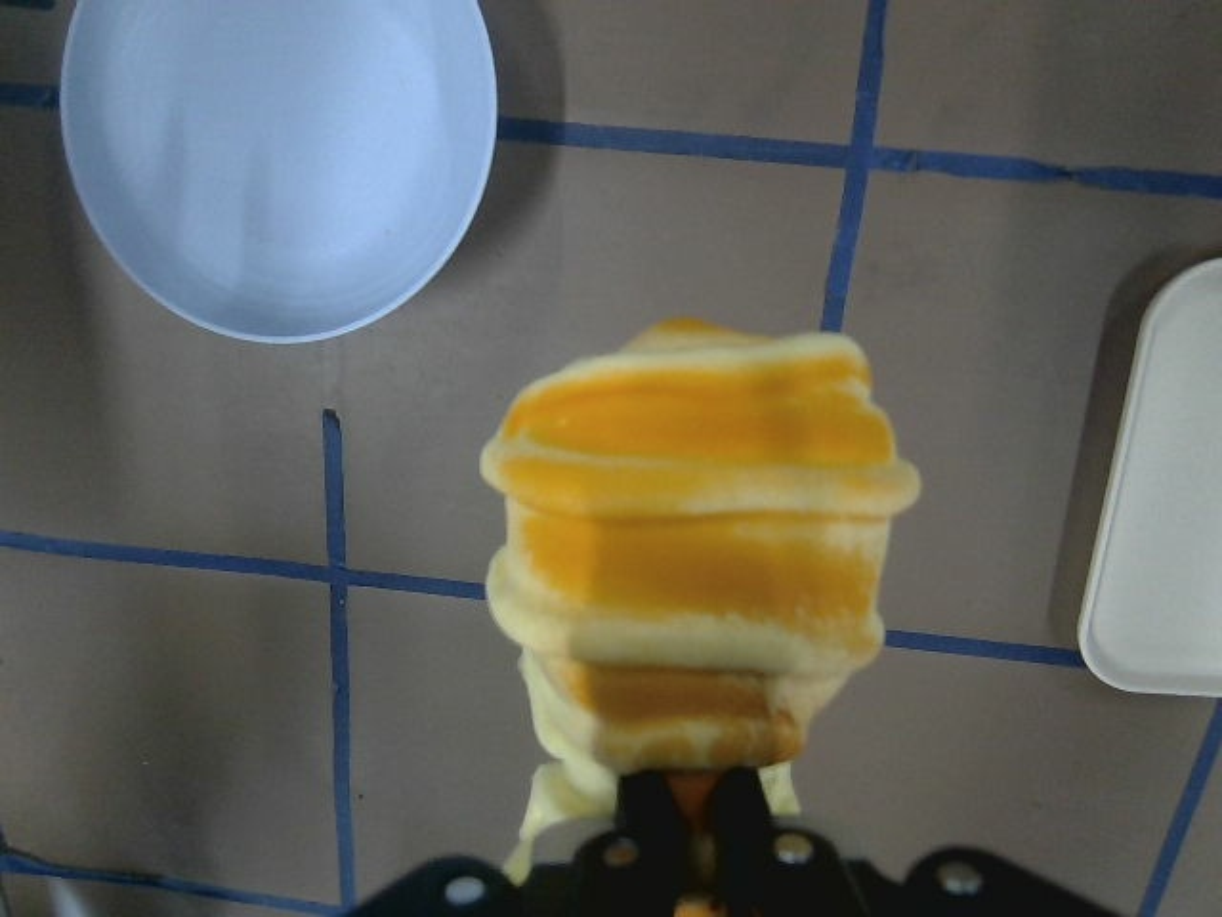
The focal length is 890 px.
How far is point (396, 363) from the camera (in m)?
0.449
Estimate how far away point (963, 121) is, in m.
0.388
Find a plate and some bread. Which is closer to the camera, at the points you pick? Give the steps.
Plate: at (277, 161), depth ≈ 41.9 cm
Bread: at (697, 554), depth ≈ 15.1 cm
Comparison: 15.1 < 41.9
Closer to the camera: bread
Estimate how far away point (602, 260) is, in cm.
42.2
